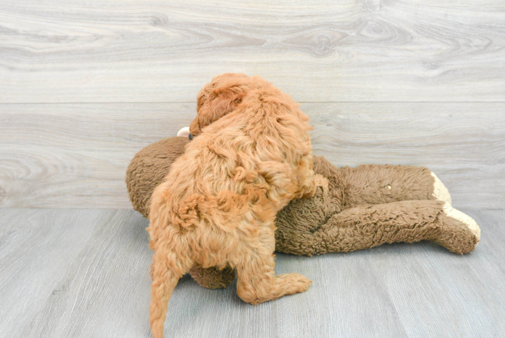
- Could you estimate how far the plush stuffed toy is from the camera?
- 762 millimetres
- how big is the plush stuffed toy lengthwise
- 500 millimetres
